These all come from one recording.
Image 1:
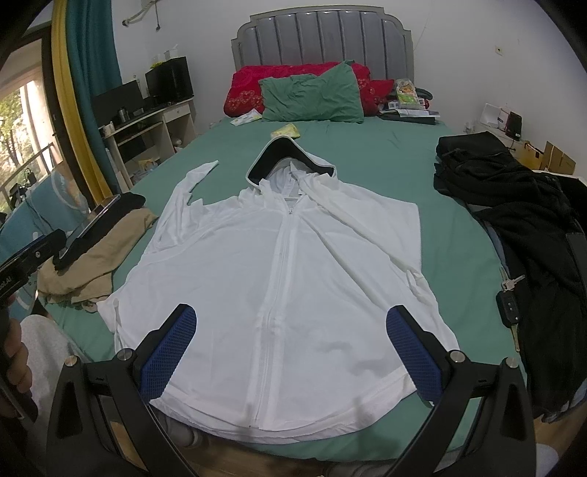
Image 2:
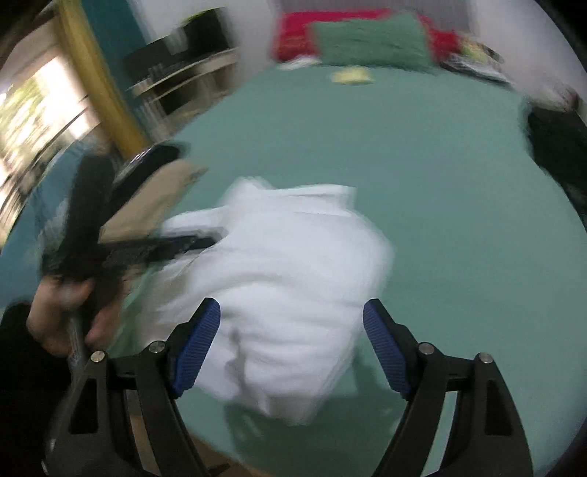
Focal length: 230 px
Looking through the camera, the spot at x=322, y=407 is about 16.6 centimeters away.
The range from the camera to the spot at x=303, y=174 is 35.4 centimeters.
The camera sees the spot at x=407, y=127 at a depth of 37.8 centimeters.
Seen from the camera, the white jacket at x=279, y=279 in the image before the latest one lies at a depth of 33.5 centimeters.
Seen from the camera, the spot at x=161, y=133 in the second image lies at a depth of 123.1 centimeters.
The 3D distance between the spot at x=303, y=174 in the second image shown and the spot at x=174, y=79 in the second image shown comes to 162.7 centimeters.
